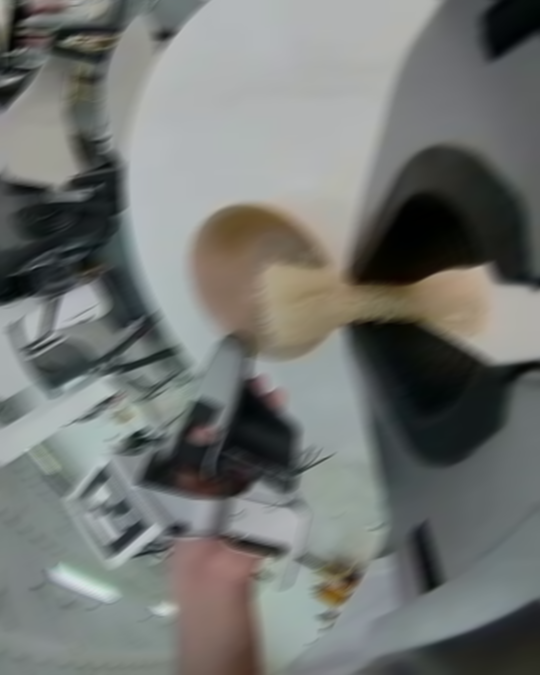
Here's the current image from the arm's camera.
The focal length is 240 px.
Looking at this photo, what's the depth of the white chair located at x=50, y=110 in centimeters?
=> Depth: 33.4 centimetres.
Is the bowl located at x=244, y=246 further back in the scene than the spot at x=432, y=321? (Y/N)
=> Y.
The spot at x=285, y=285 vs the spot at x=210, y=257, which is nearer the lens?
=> That would be the spot at x=285, y=285.
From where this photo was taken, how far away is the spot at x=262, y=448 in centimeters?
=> The camera is 17.7 centimetres from the spot at x=262, y=448.
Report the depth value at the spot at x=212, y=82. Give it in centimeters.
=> That's 12.2 centimetres.
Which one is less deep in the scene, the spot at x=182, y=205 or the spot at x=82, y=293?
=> Closer: the spot at x=182, y=205
